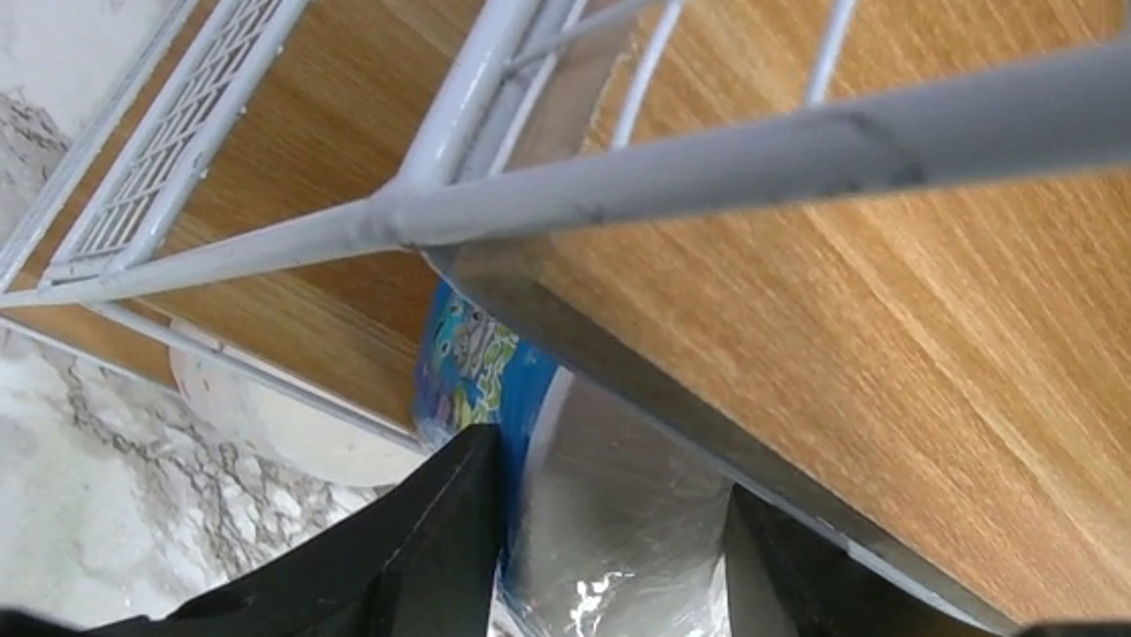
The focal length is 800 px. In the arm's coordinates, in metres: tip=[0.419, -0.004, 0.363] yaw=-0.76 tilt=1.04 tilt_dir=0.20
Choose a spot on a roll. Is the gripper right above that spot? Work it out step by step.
Roll: pixel (598, 542)
Where the gripper would land: (383, 426)
Offset right in the image ≈ -0.017 m, after correcting for the viewing angle (in raw pixels, the point is right of the landing spot)
Offset up in the image ≈ -0.005 m
Image right, in the arm's axes = (cos(yaw), sin(yaw)) = (cos(-0.76), sin(-0.76)) = (0.725, -0.689)
Image up, in the arm's axes = (-sin(yaw), cos(yaw)) = (0.689, 0.725)
Move = offset right × image right + offset up × image up = -0.017 × (0.725, -0.689) + (-0.005) × (0.689, 0.725) = (-0.016, 0.008) m
Goal = tip + move = (0.419, -0.004) + (-0.016, 0.008) = (0.403, 0.004) m
Length of the move = √((-0.016)² + 0.008²) = 0.018 m
Lined up (within 0.02 m)? 0.018 < 0.02, so yes
